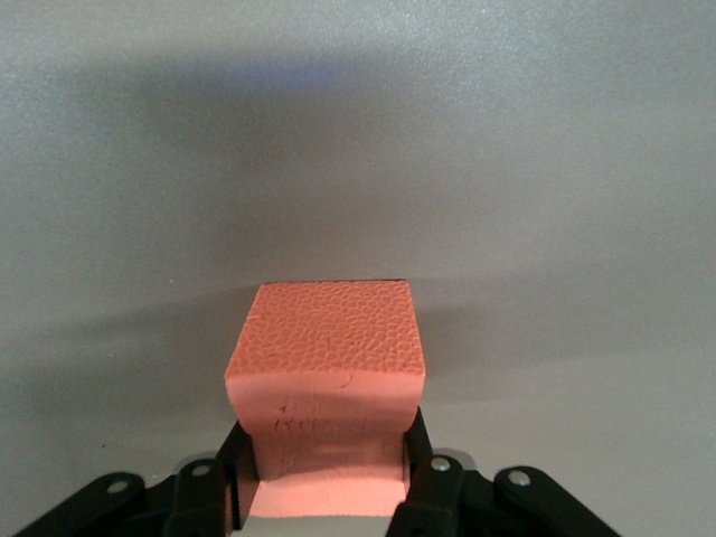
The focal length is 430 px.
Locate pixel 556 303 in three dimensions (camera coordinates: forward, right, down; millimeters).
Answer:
(191, 86, 15)

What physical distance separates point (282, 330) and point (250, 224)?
53 millimetres

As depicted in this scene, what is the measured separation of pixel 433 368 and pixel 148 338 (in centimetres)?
13.0

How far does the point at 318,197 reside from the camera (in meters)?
0.17

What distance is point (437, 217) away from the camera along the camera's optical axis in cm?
17.3

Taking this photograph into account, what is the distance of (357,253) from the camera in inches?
7.02

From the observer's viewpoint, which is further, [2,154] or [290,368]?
[2,154]

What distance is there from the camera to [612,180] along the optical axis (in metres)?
0.17

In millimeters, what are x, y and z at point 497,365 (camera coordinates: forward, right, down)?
(204, 64, 45)

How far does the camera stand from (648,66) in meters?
0.15

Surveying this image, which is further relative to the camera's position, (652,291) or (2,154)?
(652,291)

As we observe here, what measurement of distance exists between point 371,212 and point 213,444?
146 millimetres

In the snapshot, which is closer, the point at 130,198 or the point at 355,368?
the point at 355,368

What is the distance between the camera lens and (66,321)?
18.8 centimetres

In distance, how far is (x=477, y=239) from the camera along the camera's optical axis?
177 mm

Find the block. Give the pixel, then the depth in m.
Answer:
(328, 347), 0.131 m

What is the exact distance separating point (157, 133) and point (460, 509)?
0.15 metres

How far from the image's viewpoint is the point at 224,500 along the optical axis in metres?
0.10
